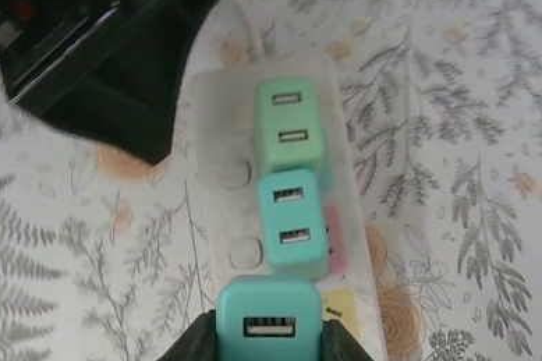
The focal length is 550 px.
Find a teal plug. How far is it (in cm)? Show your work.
Position in the image: (296, 237)
Edge pixels: (263, 230), (325, 222)
Apparent size = √((325 - 263)² + (230 - 222)²) = 63 px
Real size ≈ 2.5 cm
Depth = focal length · real size / apparent size = 550 · 2.5 / 63 = 21.8 cm
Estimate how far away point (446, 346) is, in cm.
28.5
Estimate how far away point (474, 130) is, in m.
0.307
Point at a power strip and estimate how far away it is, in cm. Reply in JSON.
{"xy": [234, 105], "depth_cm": 28.5}
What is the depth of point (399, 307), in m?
0.291
